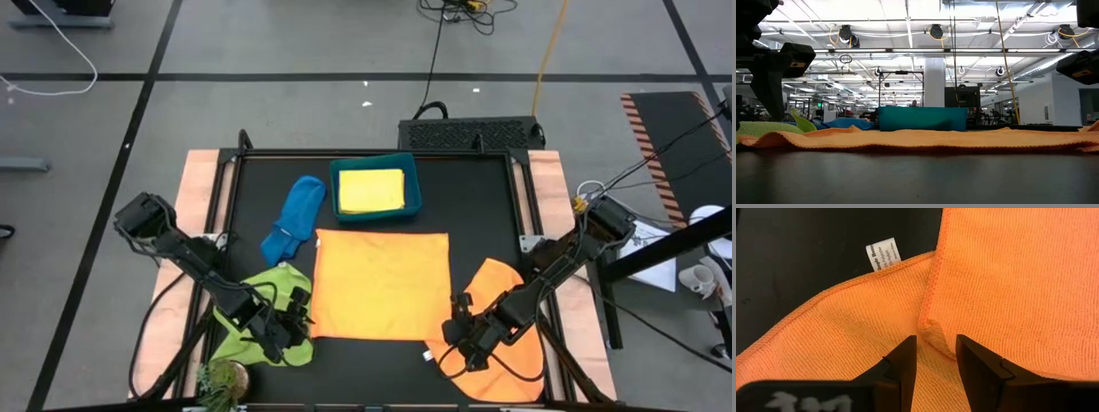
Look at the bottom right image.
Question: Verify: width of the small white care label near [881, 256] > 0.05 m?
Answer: No.

